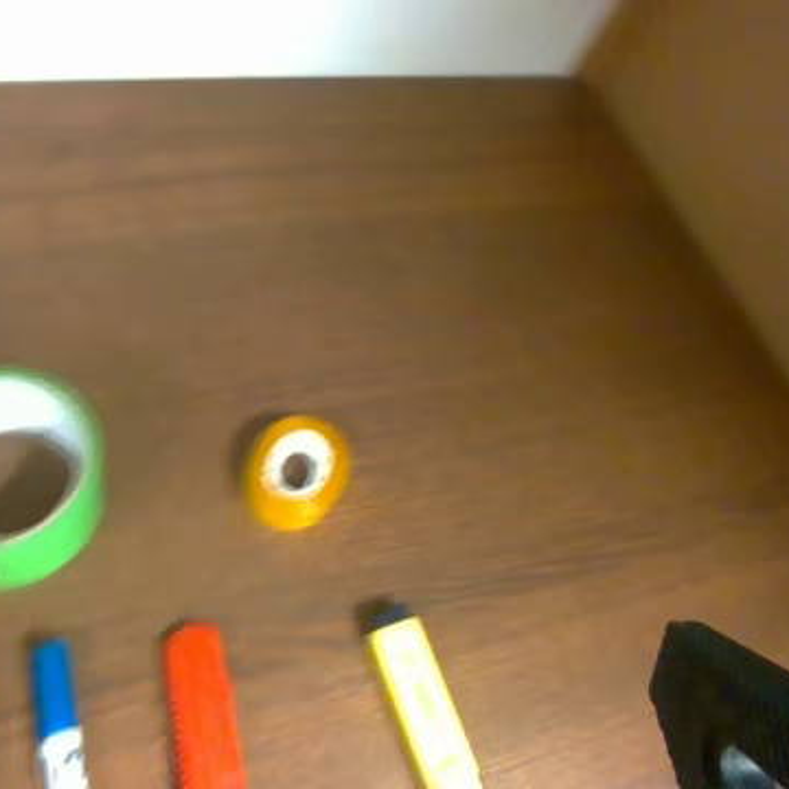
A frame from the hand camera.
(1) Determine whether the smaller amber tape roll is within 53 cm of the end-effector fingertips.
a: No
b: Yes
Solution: b
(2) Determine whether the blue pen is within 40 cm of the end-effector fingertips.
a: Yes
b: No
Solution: a
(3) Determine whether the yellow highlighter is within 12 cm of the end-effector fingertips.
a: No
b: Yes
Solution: a
